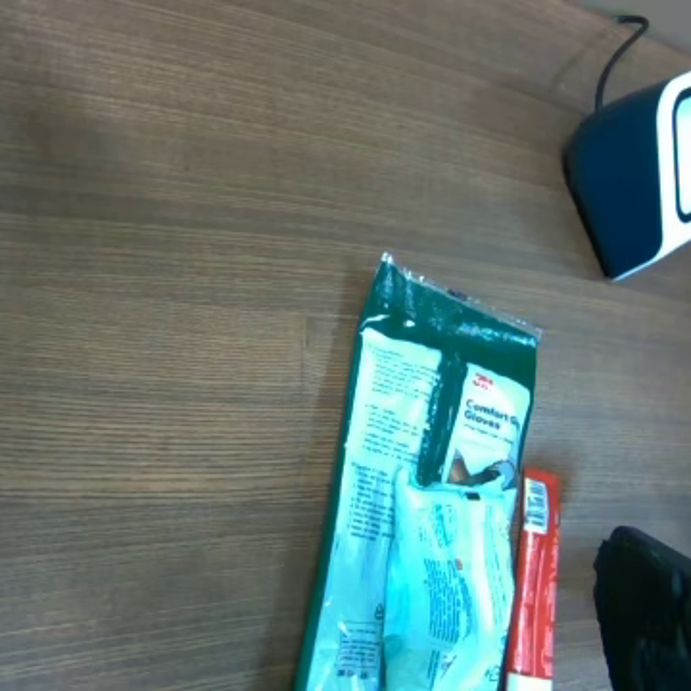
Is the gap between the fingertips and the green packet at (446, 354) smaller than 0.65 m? Yes
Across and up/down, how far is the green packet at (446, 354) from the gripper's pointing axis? Right: 0.102 m; down: 0.095 m
